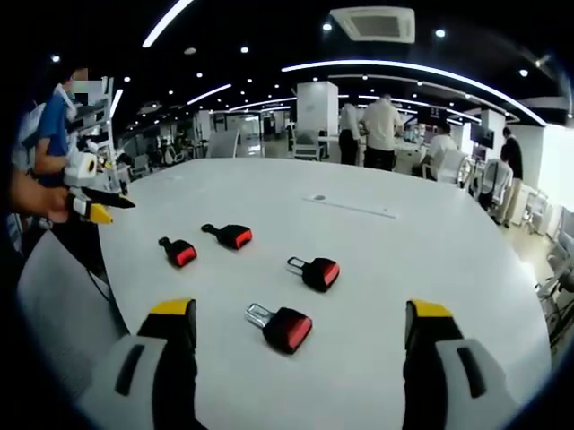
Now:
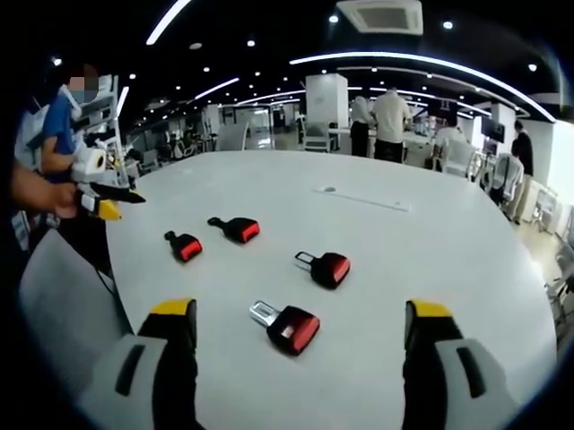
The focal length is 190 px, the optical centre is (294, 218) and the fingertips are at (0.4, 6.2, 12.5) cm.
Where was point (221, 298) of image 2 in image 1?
[216, 302]
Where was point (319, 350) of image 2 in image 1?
[312, 350]
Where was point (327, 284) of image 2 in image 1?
[318, 287]
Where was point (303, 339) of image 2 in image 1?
[296, 339]
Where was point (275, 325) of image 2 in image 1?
[270, 326]
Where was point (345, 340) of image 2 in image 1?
[337, 340]
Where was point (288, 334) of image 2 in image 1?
[282, 335]
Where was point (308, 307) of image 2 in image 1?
[301, 309]
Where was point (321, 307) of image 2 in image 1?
[313, 309]
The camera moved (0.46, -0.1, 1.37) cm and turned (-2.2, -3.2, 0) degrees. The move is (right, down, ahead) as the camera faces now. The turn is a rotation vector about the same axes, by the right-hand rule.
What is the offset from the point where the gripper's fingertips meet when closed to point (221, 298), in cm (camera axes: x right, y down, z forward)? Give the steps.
Match in image 1: (216, 302)
Lens distortion: too large to triangulate
Depth ≈ 24.8 cm
Right of the camera ≈ -10.8 cm
Down from the camera ≈ 11.9 cm
From the fingertips = (right, down, depth) − fingertips = (-10.8, 11.9, 24.8) − (0.4, 6.2, 12.5) = (-11.2, 5.7, 12.3) cm
Between the fingers? no
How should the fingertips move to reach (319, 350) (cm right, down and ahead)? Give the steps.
Match in image 1: (312, 350)
Lens distortion: large, but it mostly cancels out here
Corrected for the turn = (312, 350) rotated by (2.2, 3.2, 0) degrees = (322, 340)
Disparity in y = 340 − 350 = -10 px
Pixels from centre = 340 − 218 = 122 px
Depth = (focal length × move down − pixels from centre × move ahead) ÷ disparity = (190 × (-0.1) − 122 × 1.37) ÷ (-10) = (-19 − 167.14) ÷ (-10) = -186.14 ÷ (-10) = 18.6 cm
Right of the camera ≈ 3.1 cm
Down from the camera ≈ 15.9 cm
From the fingertips = (right, down, depth) − fingertips = (3.1, 15.9, 18.6) − (0.4, 6.2, 12.5) = (2.7, 9.7, 6.1) cm
Between the fingers? no
